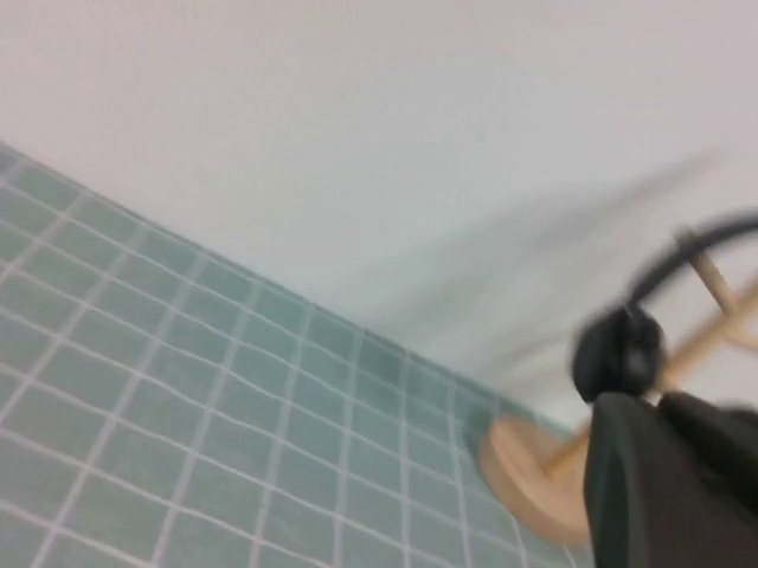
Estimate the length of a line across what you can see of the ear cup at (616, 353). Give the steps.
Physical size: about 5.8 cm
Edges: (573, 359), (662, 347)
Apparent size = sqrt((662 - 573)^2 + (359 - 347)^2) = 90 px
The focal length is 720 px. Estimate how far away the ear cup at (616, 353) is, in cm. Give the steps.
Depth = focal length * physical size / apparent size = 720 * 5.8 / 90 = 46.4 cm
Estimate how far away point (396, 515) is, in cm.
48.6
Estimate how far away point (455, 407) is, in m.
0.647
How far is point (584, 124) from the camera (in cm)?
54.2
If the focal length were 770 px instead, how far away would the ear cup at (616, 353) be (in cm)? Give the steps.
Depth = focal length * physical size / apparent size = 770 * 5.8 / 90 = 49.6 cm
